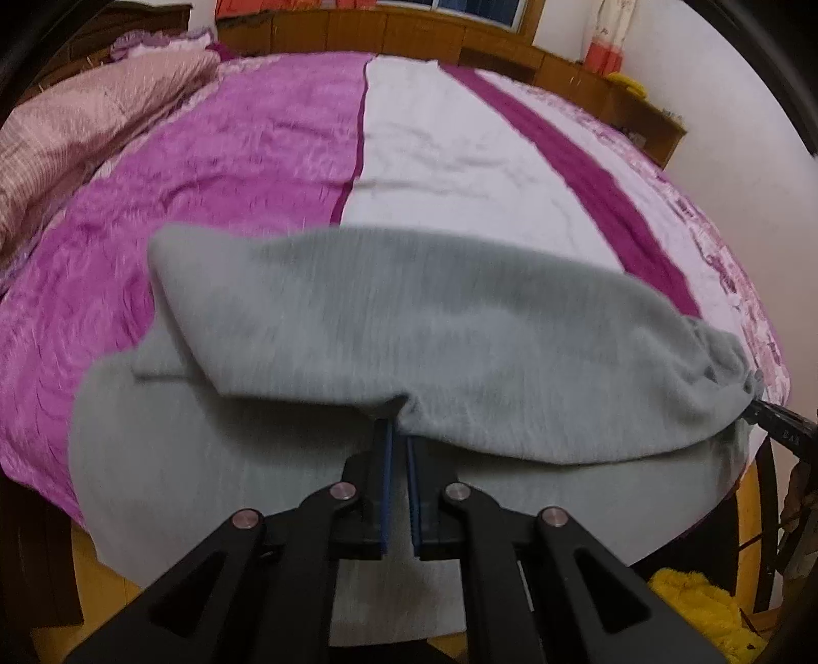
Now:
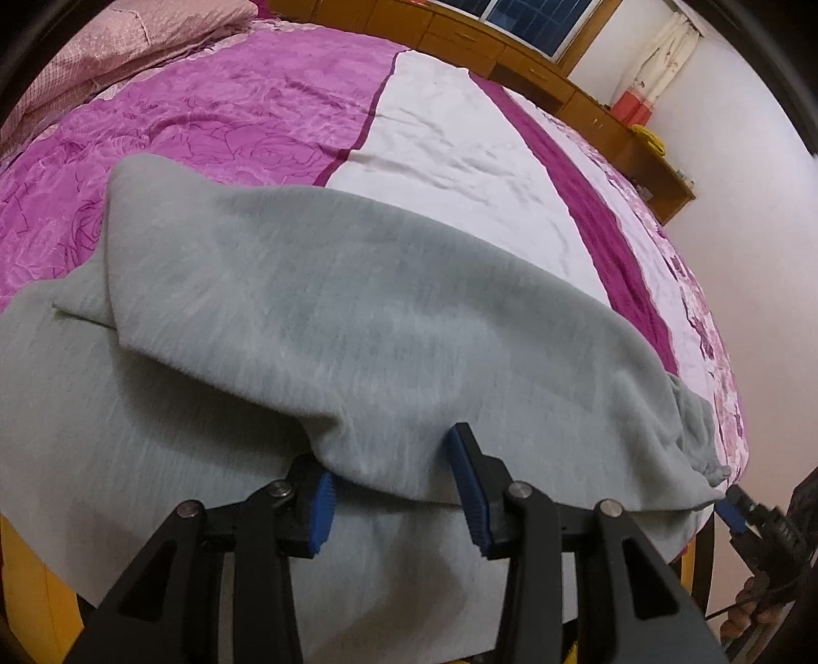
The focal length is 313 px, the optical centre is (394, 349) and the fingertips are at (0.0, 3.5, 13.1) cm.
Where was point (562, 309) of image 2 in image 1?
[572, 284]
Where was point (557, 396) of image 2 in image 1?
[583, 359]
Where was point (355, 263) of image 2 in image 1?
[387, 285]
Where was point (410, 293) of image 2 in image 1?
[438, 300]
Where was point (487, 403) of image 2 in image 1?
[527, 372]
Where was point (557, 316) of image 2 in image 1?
[568, 291]
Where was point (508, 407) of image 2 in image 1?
[543, 375]
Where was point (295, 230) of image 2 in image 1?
[330, 267]
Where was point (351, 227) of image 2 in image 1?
[376, 255]
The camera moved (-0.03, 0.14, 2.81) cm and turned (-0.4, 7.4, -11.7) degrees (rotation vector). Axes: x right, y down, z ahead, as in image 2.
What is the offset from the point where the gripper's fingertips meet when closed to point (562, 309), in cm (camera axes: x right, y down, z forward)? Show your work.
In image 1: (572, 284)
Lens distortion: too large to triangulate
Estimated depth ≈ 16.6 cm
Right of the camera ≈ 10.0 cm
Down from the camera ≈ -2.3 cm
From the fingertips = (right, down, depth) − fingertips = (10.0, -2.3, 16.6) − (0.0, 3.5, 13.1) = (10.0, -5.8, 3.5) cm
Is that point where the fingertips would close? no
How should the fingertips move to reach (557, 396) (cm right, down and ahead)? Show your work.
In image 1: (583, 359)
Lens distortion: too large to triangulate
Estimated depth ≈ 15.7 cm
Right of the camera ≈ 9.1 cm
Down from the camera ≈ 2.7 cm
From the fingertips = (right, down, depth) − fingertips = (9.1, 2.7, 15.7) − (0.0, 3.5, 13.1) = (9.1, -0.8, 2.6) cm
Is that point where the fingertips would close? no
